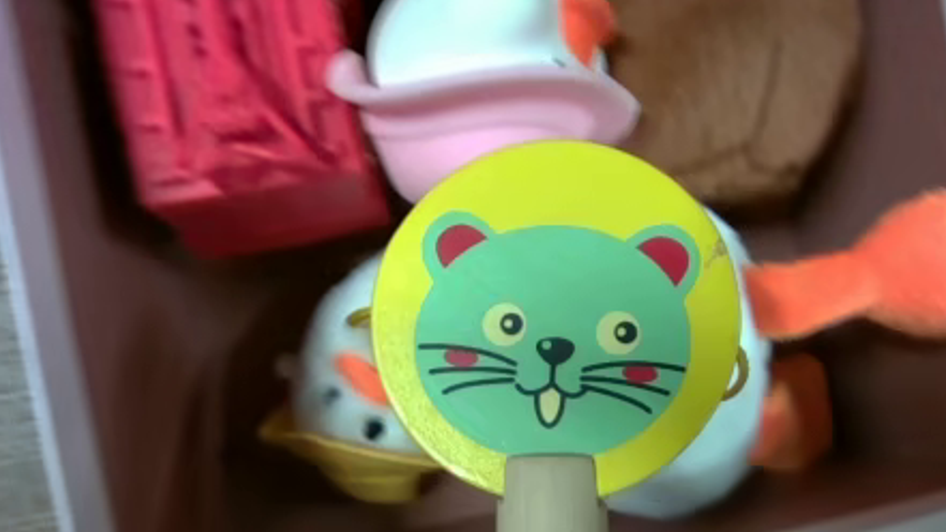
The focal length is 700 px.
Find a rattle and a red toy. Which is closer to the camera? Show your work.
Rattle: pixel (554, 297), depth ≈ 8.7 cm
Red toy: pixel (254, 168), depth ≈ 13.9 cm
Comparison: 8.7 < 13.9
Answer: rattle
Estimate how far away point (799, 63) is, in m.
0.150
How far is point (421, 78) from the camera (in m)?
0.136
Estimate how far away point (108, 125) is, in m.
0.156
